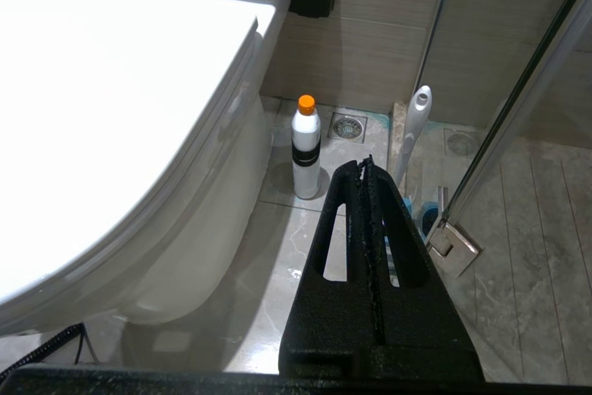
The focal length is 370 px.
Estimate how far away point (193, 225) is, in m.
0.653
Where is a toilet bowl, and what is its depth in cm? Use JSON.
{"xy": [115, 136], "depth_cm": 39.4}
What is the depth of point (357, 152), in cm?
97.9
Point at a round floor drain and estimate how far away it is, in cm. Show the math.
Pixel: (347, 126)
Opposite edges: (333, 128), (361, 128)
Span in pixels = 361 - 333 = 28 px
True span ≈ 8.0 cm
Depth = focal length × true span / span in pixels = 370 × 8.0 / 28 = 105.7 cm
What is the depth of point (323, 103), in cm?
107.4
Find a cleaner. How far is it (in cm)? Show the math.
Pixel: (307, 120)
Opposite edges: (292, 146), (320, 146)
Span in pixels = 320 - 292 = 28 px
True span ≈ 5.7 cm
Depth = focal length × true span / span in pixels = 370 × 5.7 / 28 = 75.3 cm
